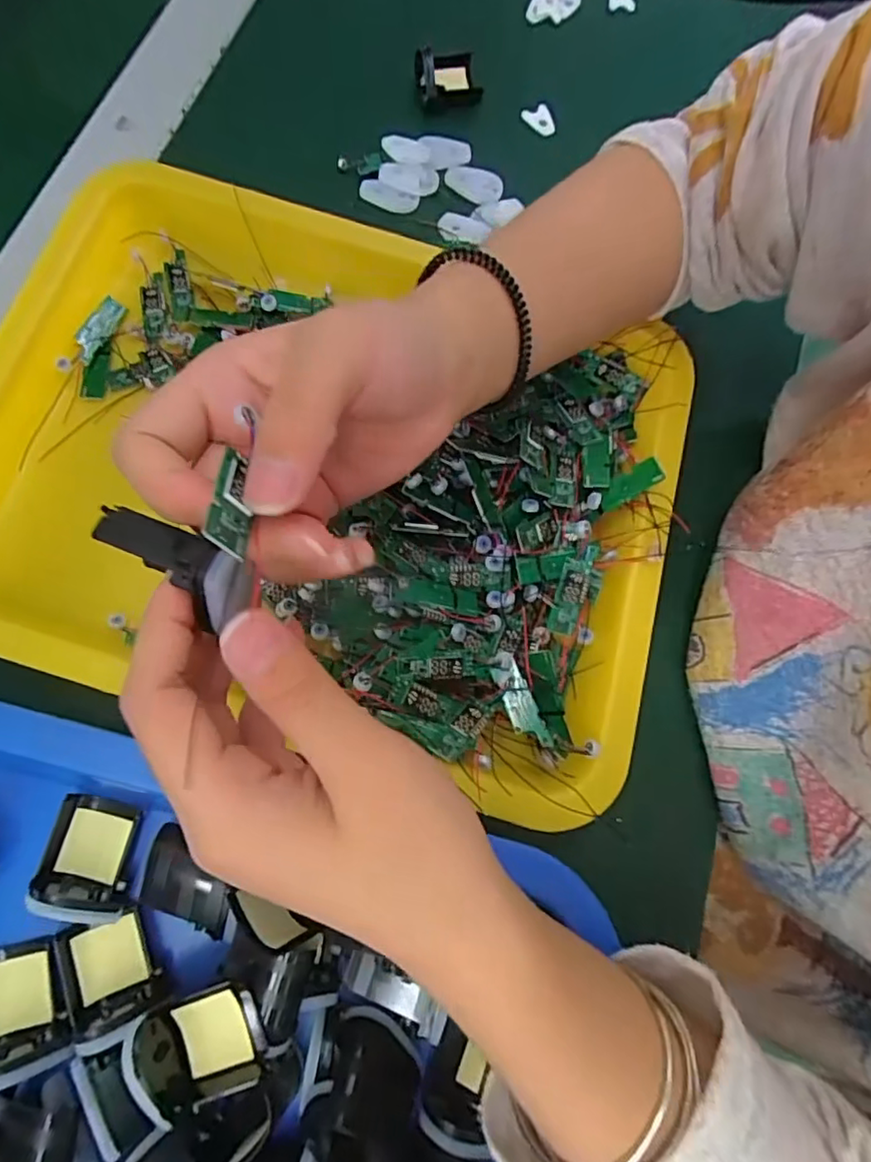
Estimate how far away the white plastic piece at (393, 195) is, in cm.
35.3
